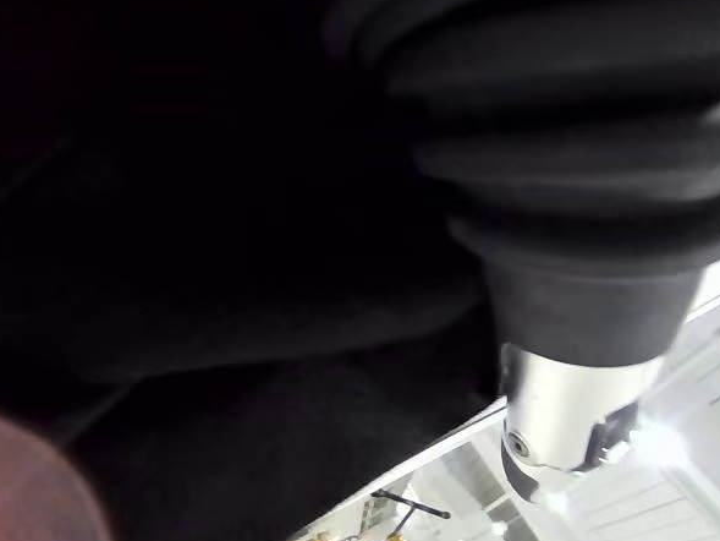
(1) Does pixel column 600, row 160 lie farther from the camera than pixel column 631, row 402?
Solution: no
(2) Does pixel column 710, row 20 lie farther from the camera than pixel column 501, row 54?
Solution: no
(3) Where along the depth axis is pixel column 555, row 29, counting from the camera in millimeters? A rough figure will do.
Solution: 97
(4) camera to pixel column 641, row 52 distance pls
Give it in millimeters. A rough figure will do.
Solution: 91
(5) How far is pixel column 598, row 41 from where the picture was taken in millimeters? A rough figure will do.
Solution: 93
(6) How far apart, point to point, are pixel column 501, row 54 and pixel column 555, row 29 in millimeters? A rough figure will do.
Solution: 14
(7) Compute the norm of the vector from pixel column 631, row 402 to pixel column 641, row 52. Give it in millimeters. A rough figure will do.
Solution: 170
